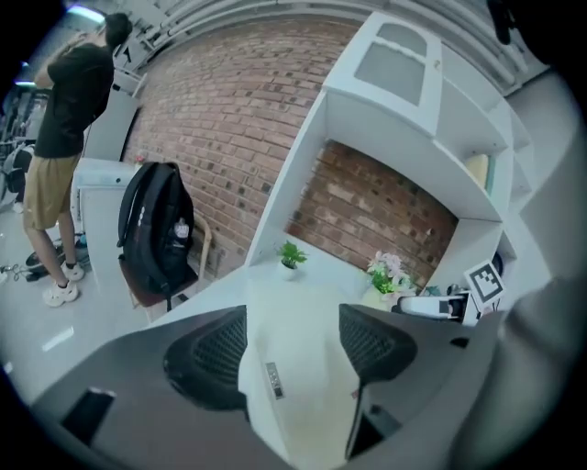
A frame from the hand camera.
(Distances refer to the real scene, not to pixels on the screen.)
The distance separating the spot at pixel x=193, y=261 and the spot at pixel x=279, y=226 is roughly 731 millimetres.
From where the picture was taken, the spot at pixel x=403, y=144 is about 299 millimetres away.
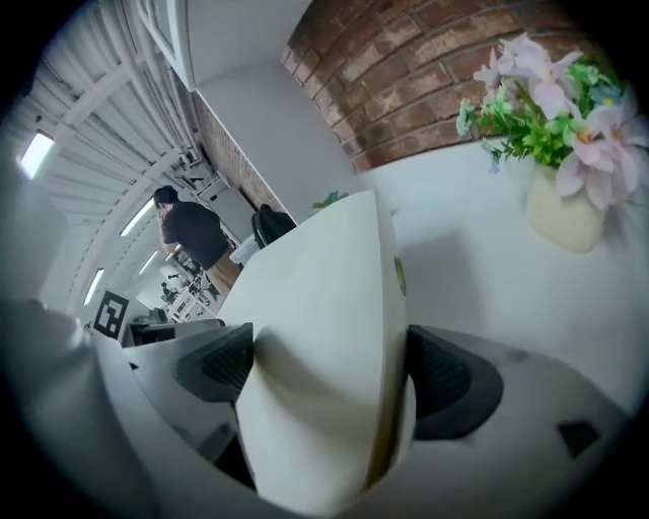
The distance separating the spot at pixel x=209, y=166 and the spot at pixel x=250, y=121 is roughly 3828 millimetres.
From where the picture was taken, the spot at pixel x=401, y=174 is about 315 millimetres away.
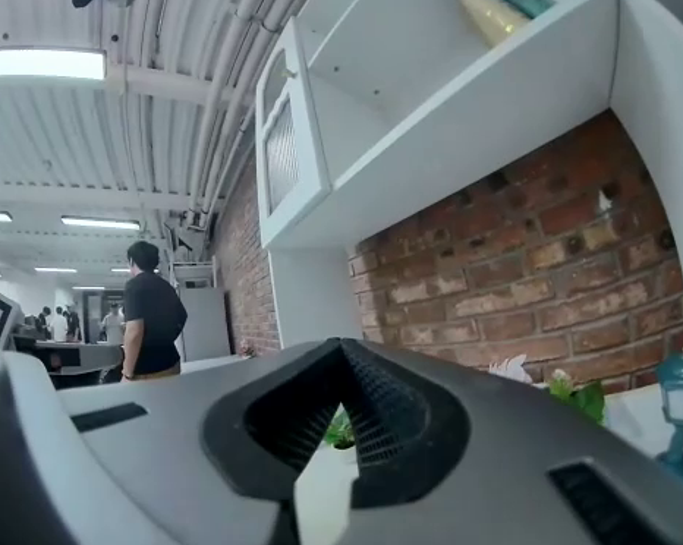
The distance separating the spot at pixel x=408, y=78 and the spot at pixel x=223, y=264 is roughly 3015 millimetres.
From where the picture was taken, the spot at pixel x=408, y=78 is about 404 millimetres away.
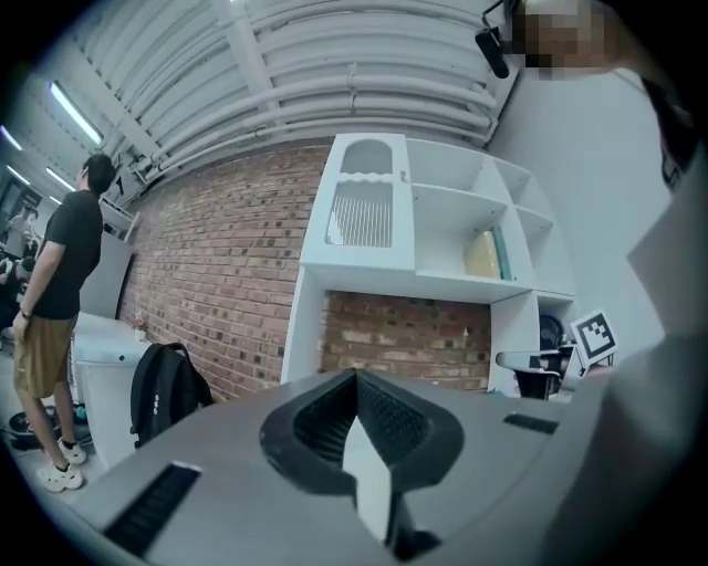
The distance separating the spot at pixel x=341, y=307 and the spot at pixel x=431, y=326 is roughly 404 millimetres.
From where the picture was taken, the spot at pixel x=500, y=325 is about 509 millimetres away.
